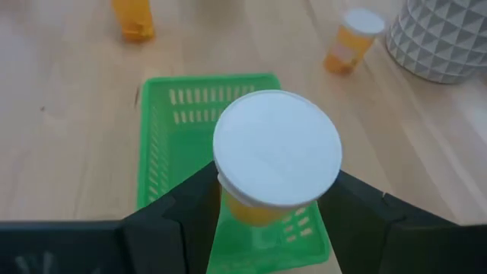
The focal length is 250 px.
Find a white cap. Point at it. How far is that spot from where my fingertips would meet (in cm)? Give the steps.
Where the fingertips would meet: pixel (266, 178), depth ≈ 10.9 cm
White cap: pixel (278, 145), depth ≈ 8.7 cm
Forward = object depth − fingertip depth = 8.7 − 10.9 = -2.2 cm
Right of the fingertips ≈ 0.2 cm
Down from the fingertips ≈ -1.5 cm
Distance = √(forward² + right² + down²) = √((-2.2)² + 0.2² + (-1.5)²) = 2.7 cm
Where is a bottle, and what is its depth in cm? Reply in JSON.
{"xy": [359, 30], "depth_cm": 25.6}
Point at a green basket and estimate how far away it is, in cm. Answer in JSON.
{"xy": [185, 101], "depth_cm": 21.7}
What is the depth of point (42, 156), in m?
0.215
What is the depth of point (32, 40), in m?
0.285
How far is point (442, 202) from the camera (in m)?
0.235
